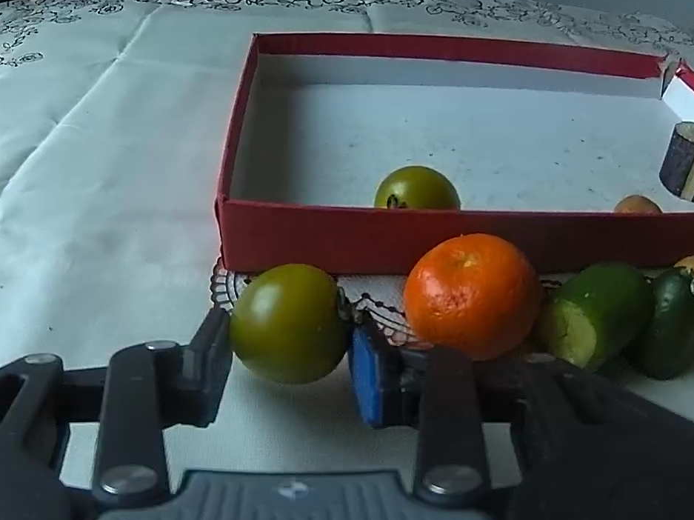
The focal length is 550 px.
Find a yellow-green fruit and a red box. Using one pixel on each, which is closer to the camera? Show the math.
Yellow-green fruit: at (412, 187), depth ≈ 20.3 cm
Red box: at (539, 133), depth ≈ 30.6 cm
Depths: 20.3 < 30.6
Closer to the camera: yellow-green fruit
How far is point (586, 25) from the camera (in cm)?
53.8
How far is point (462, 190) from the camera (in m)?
0.257
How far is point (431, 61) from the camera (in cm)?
35.0
